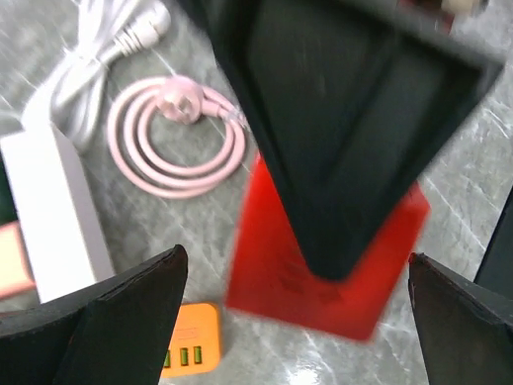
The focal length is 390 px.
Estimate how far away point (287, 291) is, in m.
0.131
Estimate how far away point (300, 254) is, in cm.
12.4
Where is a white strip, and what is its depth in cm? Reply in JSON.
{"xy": [51, 212], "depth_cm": 23.7}
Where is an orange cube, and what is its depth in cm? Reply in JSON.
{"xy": [190, 340], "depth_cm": 27.9}
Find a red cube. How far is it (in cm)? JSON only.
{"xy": [365, 296], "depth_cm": 13.1}
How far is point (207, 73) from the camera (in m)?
0.349
